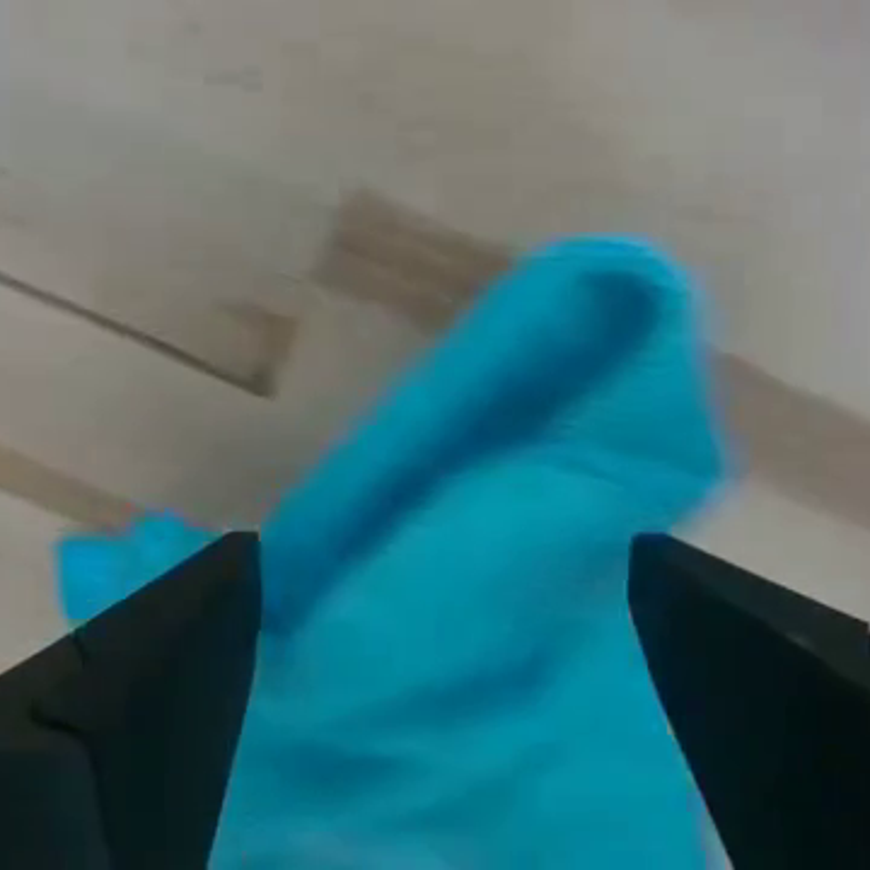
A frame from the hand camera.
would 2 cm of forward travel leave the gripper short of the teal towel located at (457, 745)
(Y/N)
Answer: Y
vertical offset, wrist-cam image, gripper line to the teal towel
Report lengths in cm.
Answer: Go 6.2 cm down.
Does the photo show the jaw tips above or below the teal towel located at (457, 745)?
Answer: The jaw tips appear above the teal towel located at (457, 745) in the photo.
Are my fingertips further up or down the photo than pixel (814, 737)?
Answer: In the photo, the fingertips appear further up.
